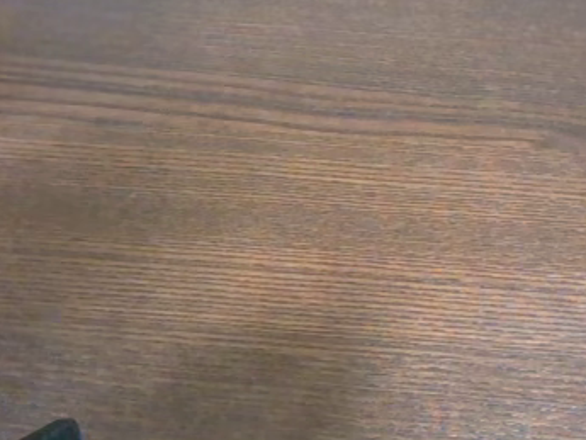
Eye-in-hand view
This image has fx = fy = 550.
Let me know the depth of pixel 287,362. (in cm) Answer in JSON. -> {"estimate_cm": 19.2}
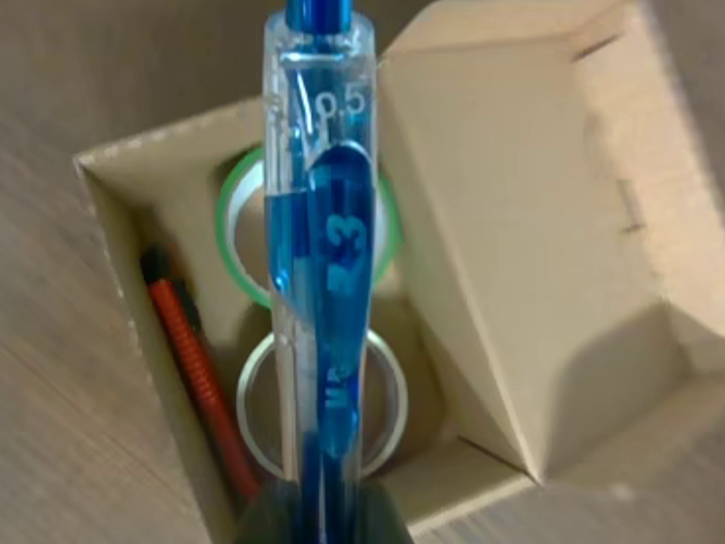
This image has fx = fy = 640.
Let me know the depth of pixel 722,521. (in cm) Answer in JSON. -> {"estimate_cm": 38.7}
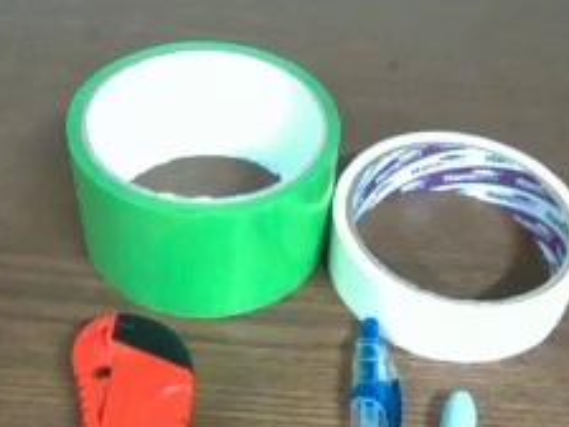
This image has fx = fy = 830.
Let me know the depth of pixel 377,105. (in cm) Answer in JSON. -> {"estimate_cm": 36.9}
